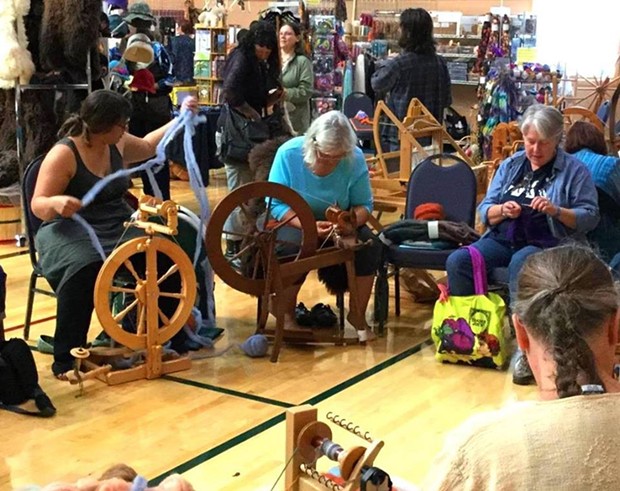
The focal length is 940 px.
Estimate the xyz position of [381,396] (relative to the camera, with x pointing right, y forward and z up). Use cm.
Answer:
(27, 356, -57)

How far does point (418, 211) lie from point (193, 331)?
4.11 ft

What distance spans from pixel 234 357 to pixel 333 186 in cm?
89

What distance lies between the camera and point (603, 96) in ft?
21.1

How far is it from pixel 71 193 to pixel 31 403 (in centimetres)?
87

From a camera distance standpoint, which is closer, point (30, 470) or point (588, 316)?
point (588, 316)

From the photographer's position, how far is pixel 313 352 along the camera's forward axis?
411cm

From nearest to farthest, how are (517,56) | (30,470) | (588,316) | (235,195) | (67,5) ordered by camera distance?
(588,316) → (30,470) → (235,195) → (67,5) → (517,56)

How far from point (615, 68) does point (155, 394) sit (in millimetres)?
6012

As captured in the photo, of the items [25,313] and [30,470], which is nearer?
[30,470]

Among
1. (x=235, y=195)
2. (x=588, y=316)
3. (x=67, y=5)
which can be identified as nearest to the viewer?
(x=588, y=316)

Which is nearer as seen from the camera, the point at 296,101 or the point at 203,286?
the point at 203,286

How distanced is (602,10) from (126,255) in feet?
23.1

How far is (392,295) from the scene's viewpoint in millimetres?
5047

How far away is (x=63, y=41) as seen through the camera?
5.83 m

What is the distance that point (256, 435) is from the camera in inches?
124

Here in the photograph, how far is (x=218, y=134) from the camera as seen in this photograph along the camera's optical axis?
590cm

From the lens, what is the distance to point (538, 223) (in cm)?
401

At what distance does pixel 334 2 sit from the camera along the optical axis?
820cm

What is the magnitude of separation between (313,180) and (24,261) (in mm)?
2270

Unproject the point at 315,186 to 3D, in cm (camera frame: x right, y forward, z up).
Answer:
(2, 421, 27)

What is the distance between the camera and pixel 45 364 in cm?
387

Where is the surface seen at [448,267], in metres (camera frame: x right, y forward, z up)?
(0.60, 4.06, -0.10)
